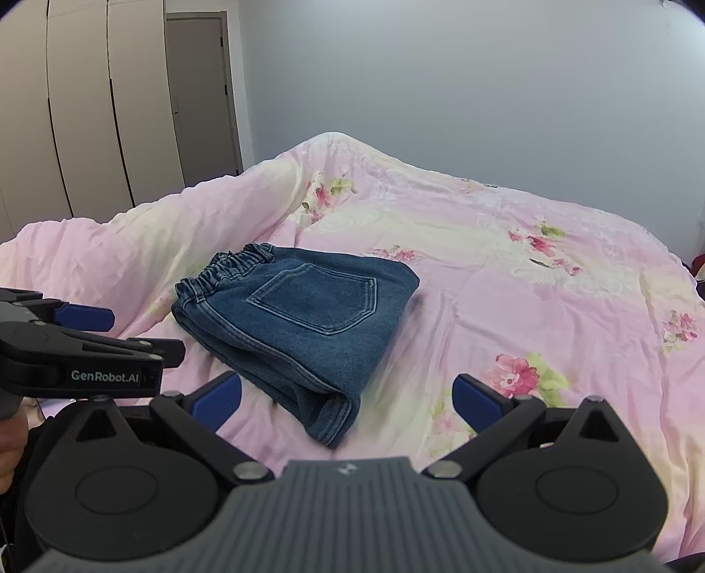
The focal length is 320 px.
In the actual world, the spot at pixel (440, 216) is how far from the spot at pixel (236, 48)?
Best guess: 314.2 cm.
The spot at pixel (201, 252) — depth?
The camera is 53.9 cm from the spot at pixel (201, 252).
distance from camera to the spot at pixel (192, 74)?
Roughly 223.9 cm from the viewpoint.
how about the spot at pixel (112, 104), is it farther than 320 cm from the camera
No.
